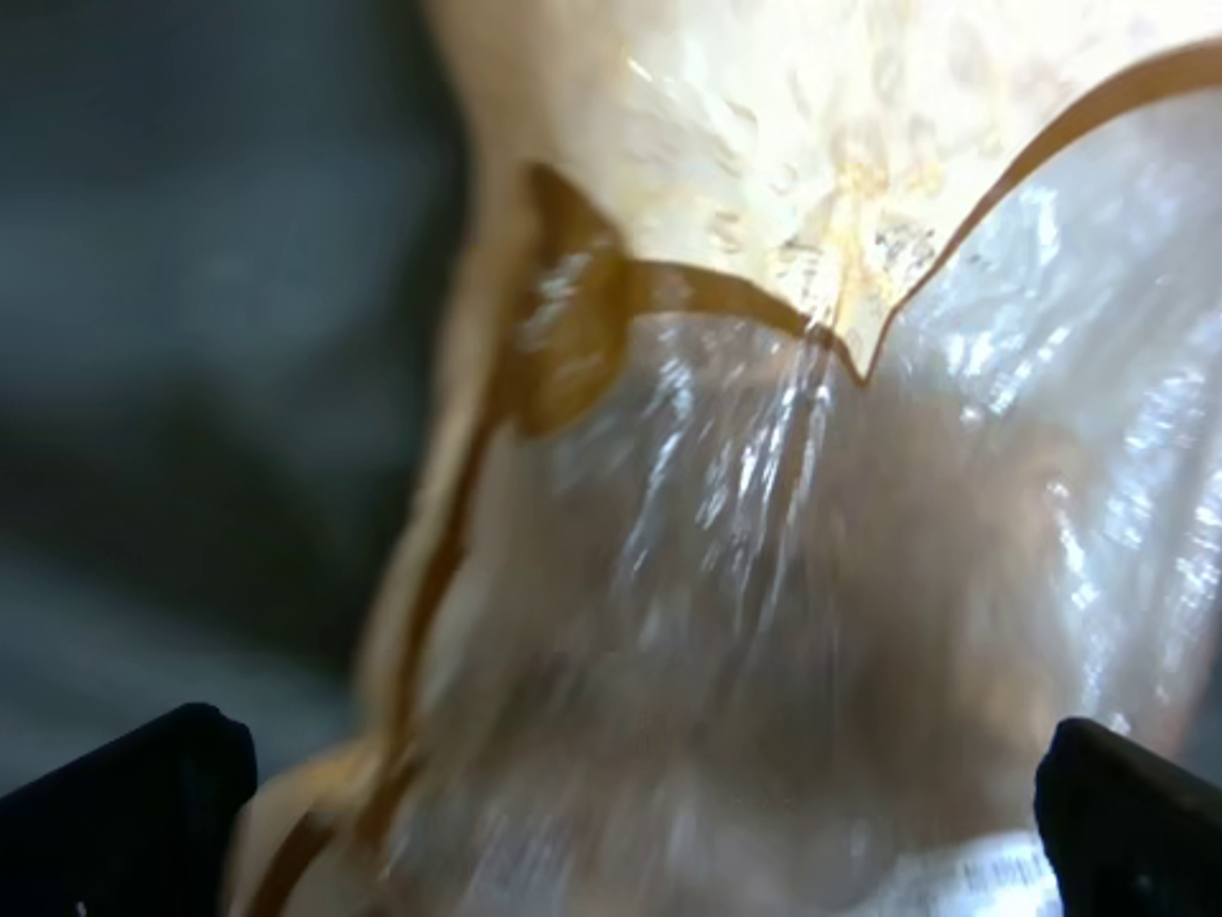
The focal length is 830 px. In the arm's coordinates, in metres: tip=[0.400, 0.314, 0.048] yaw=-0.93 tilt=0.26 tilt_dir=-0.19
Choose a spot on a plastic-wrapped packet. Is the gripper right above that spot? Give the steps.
Plastic-wrapped packet: pixel (782, 520)
Going straight down, the gripper lands at: (600, 661)
Error right in the image ≈ 0.026 m
Error up in the image ≈ 0.019 m
Image right, in the arm's axes = (cos(yaw), sin(yaw)) = (cos(-0.93), sin(-0.93)) = (0.598, -0.802)
Image up, in the arm's axes = (-sin(yaw), cos(yaw)) = (0.802, 0.598)
Move = error right × image right + error up × image up = 0.026 × (0.598, -0.802) + 0.019 × (0.802, 0.598) = (0.031, -0.009) m
Target = tip + move = (0.400, 0.314) + (0.031, -0.009) = (0.431, 0.305) m
Length of the move = √(0.031² + (-0.009)²) = 0.032 m
Lined up (within 0.02 m)? 0.032 ≥ 0.02, so no
